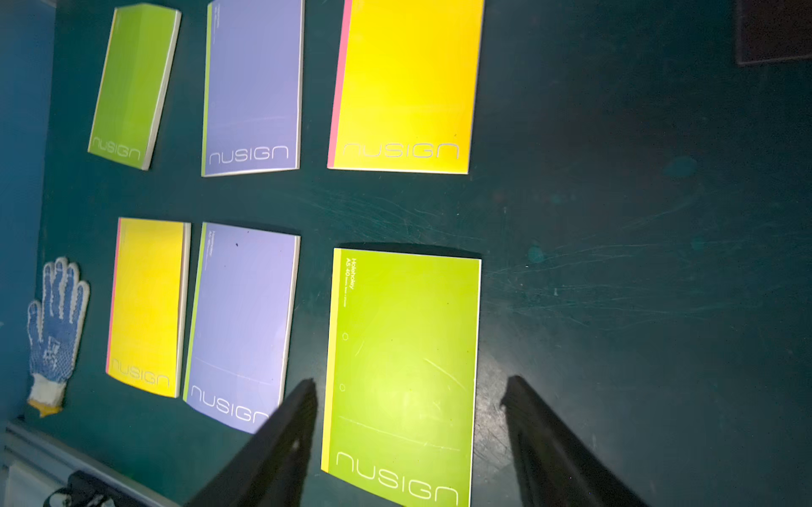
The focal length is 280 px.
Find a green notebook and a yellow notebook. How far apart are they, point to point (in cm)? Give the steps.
Green notebook: pixel (404, 374), depth ≈ 27.2 cm
Yellow notebook: pixel (409, 79), depth ≈ 28.0 cm
Difference across the image ≈ 26.7 cm
Depth difference = 28.0 - 27.2 = 0.8 cm
Straight-line distance = sqrt(difference across the image^2 + depth difference^2) = sqrt(26.7^2 + 0.8^2) = 26.7 cm
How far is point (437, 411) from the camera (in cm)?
26.0
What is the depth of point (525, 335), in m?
0.240
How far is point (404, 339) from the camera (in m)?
0.273
